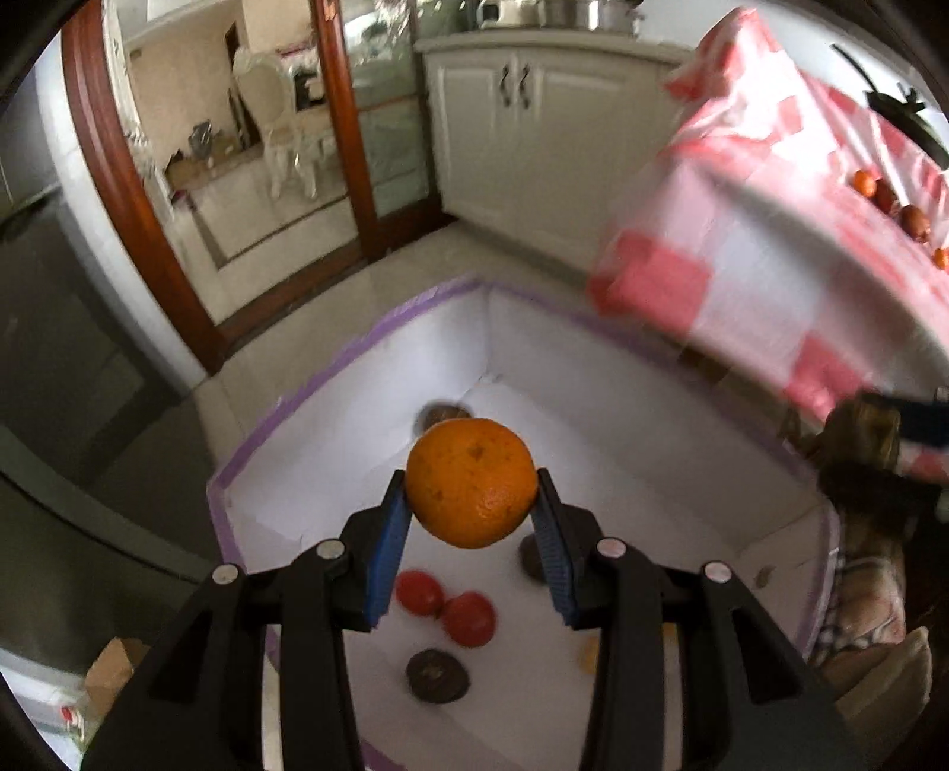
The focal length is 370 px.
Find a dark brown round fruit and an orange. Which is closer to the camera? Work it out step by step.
Dark brown round fruit: pixel (436, 675), depth: about 18.3 cm
Orange: pixel (469, 470), depth: about 10.5 cm
Compare the depths: 10.5 < 18.3
Closer to the camera: orange
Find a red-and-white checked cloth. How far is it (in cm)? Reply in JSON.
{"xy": [742, 245], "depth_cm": 13.0}
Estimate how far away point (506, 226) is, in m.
1.180
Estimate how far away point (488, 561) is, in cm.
25.3
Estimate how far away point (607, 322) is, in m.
0.231
